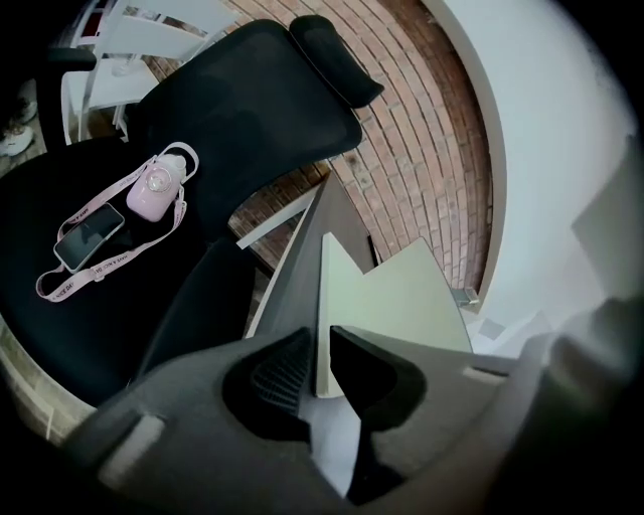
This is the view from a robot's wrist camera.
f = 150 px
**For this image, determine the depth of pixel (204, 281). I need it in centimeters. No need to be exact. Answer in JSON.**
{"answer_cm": 14}

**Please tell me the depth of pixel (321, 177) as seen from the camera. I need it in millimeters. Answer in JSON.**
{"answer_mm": 593}

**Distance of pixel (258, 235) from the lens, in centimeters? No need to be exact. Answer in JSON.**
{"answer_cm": 78}

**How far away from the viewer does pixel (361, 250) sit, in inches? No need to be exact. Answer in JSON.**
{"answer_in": 18}

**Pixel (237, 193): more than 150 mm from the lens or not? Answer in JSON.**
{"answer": true}

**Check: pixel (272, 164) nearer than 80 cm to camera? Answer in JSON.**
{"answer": true}

